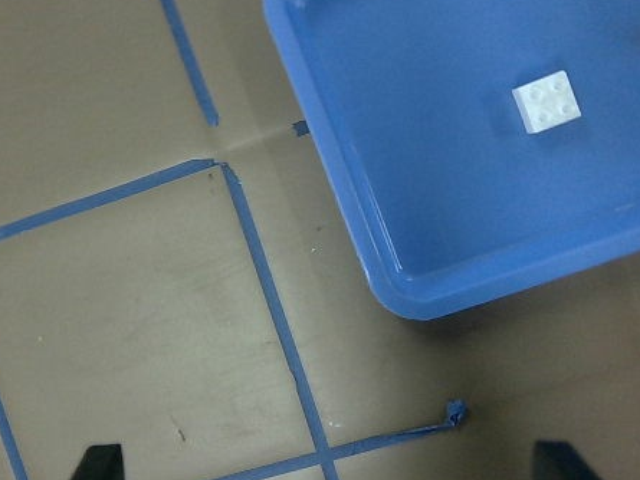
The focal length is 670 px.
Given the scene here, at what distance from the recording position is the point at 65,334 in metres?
0.513

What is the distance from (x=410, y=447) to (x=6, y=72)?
0.416 m

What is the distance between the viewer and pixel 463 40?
0.468 m

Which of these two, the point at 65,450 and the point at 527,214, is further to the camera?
the point at 65,450

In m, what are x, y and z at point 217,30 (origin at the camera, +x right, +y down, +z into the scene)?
(-0.075, -0.153, 0.478)

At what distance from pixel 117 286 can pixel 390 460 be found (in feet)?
0.803

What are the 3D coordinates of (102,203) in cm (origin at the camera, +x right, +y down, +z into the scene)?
(-16.5, -2.8, 49.9)

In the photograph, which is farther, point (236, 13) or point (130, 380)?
point (130, 380)

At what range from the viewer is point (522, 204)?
48.0 centimetres

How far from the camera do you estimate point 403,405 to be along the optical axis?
0.505 metres

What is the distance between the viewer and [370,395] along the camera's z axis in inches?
19.90

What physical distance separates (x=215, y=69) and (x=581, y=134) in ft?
0.865

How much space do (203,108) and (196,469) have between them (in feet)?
0.910

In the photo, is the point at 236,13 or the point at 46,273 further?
the point at 46,273

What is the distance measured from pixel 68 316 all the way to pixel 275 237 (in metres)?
0.174

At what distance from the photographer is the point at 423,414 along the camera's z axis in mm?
505

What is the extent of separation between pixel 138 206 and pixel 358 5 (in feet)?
0.717

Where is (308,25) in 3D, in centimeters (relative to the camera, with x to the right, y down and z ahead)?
(-0.8, -15.3, 47.0)

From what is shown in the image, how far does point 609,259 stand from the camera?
0.454m

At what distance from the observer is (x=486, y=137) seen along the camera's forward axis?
476 millimetres

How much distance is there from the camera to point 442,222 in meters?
0.485
